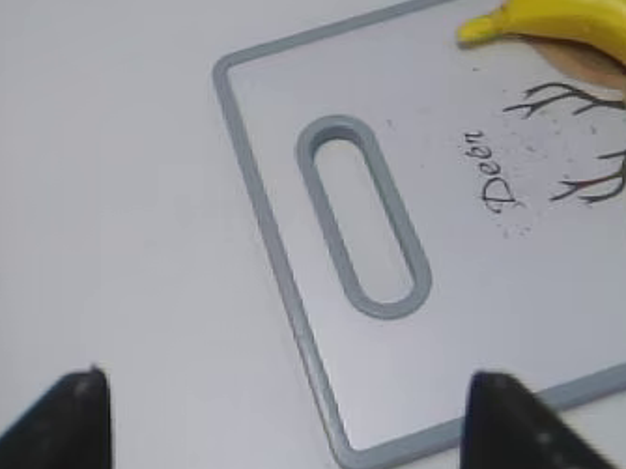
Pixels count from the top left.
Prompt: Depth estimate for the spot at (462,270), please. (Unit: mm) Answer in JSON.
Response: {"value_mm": 419}

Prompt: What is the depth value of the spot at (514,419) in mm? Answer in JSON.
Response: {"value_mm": 105}

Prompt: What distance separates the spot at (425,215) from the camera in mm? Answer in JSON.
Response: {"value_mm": 432}

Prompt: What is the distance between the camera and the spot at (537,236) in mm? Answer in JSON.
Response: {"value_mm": 424}

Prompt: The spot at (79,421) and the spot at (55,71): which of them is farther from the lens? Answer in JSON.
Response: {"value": "spot at (55,71)"}

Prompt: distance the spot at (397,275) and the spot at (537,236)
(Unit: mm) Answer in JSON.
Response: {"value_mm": 66}

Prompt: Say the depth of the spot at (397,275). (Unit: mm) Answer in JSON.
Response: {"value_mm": 420}

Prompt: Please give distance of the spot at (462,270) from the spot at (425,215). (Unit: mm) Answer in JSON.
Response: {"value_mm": 32}

